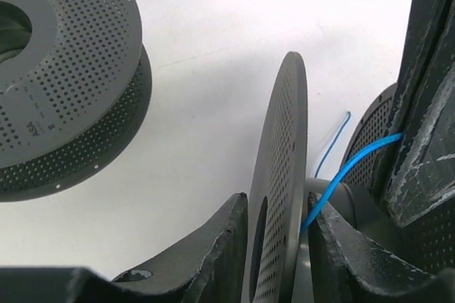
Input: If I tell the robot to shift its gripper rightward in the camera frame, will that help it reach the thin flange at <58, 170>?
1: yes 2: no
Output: 2
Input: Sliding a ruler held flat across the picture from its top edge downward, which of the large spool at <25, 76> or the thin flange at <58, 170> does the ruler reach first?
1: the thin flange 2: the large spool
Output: 2
